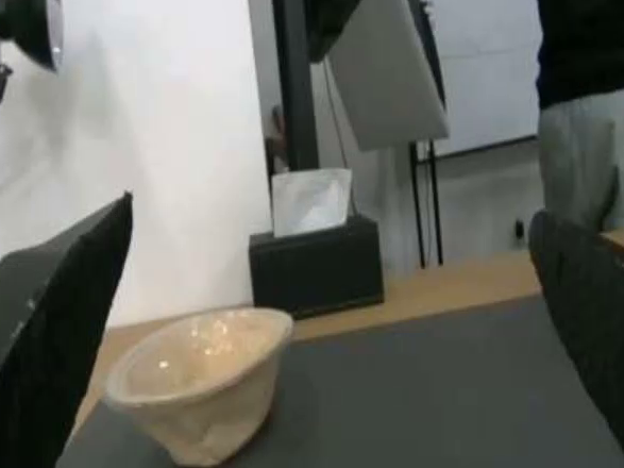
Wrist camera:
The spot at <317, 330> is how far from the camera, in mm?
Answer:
726 millimetres
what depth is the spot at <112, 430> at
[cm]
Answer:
54 centimetres
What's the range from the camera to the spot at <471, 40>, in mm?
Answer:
2977 millimetres
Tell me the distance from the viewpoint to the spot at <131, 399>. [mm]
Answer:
408 millimetres
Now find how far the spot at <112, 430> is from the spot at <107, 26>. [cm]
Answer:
57 centimetres
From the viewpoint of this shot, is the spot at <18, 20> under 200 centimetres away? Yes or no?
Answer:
Yes
